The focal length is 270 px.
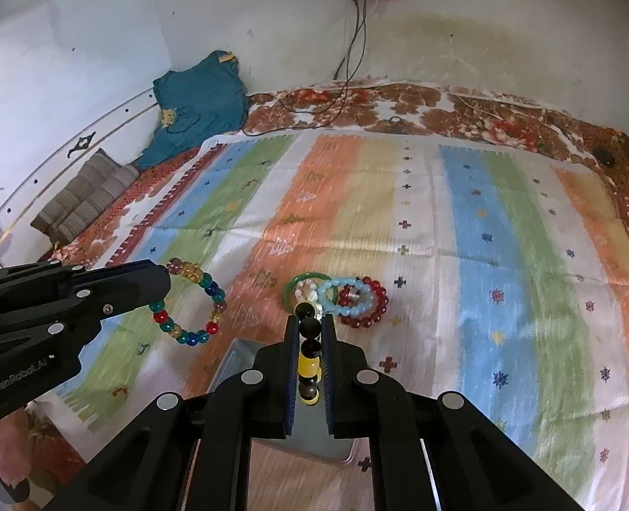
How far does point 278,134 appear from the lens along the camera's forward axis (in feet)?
2.46

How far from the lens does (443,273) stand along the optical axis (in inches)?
13.68

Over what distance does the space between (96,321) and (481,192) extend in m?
0.58

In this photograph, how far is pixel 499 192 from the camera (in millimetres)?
453

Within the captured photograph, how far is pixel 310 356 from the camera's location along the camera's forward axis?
0.378ft

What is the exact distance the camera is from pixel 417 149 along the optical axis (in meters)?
0.59

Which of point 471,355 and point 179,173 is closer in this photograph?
point 471,355

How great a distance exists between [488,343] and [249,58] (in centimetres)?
122.2

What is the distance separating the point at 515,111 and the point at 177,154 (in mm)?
1151

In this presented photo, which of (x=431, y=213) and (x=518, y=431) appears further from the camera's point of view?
(x=431, y=213)

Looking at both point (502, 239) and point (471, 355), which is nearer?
point (471, 355)

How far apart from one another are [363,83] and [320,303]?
0.87 m

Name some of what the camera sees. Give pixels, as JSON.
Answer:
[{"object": "yellow-and-black bead bracelet", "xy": [309, 363]}]

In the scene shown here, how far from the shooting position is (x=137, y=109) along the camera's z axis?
2.862 ft

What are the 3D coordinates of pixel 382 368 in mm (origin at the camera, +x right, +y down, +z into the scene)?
(75, 126, 280)

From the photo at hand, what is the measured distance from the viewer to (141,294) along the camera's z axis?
0.11m

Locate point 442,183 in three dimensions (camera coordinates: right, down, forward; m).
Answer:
(0.253, -0.143, 0.488)

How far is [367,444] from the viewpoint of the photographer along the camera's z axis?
22.0 cm
